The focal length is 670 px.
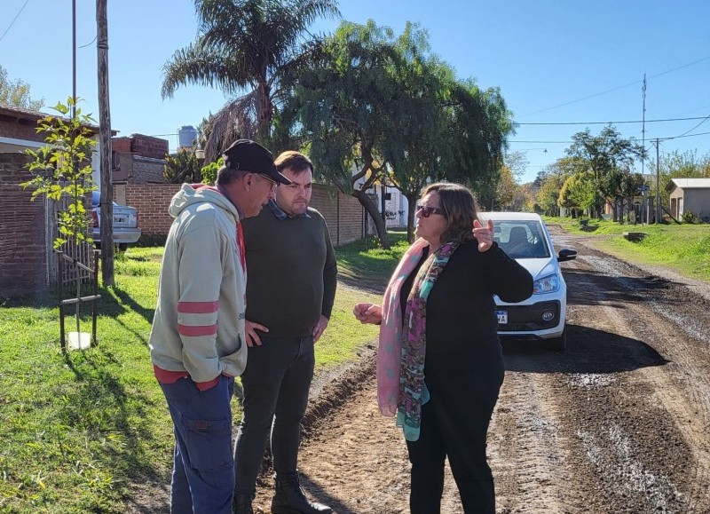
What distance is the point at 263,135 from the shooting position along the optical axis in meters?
20.5

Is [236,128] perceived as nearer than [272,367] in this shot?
No

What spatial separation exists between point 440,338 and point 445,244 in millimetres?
452

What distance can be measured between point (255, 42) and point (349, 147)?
13.9 feet

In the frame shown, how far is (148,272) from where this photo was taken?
12617mm

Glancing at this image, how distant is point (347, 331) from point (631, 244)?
26.7 m

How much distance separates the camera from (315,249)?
383cm

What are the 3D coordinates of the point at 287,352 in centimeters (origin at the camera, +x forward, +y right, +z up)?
(369, -37, -53)

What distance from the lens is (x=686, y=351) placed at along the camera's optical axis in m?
8.43

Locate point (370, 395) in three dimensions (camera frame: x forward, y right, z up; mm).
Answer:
(6730, 156, -1388)

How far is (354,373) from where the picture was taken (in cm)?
736

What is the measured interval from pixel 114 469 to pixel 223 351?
1846 mm

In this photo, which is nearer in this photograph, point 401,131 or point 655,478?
point 655,478

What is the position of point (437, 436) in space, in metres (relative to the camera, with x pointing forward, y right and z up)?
(3.28, 0.40, -0.87)

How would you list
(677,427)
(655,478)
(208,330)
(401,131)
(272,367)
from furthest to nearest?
(401,131)
(677,427)
(655,478)
(272,367)
(208,330)

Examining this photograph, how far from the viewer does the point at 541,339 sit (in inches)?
339

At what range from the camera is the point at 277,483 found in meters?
3.95

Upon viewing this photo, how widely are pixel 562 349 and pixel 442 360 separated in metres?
5.87

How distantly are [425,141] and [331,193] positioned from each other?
12.8 feet

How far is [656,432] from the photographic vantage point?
530 cm

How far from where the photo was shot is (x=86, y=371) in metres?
5.93

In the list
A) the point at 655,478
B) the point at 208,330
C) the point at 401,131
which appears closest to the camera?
the point at 208,330
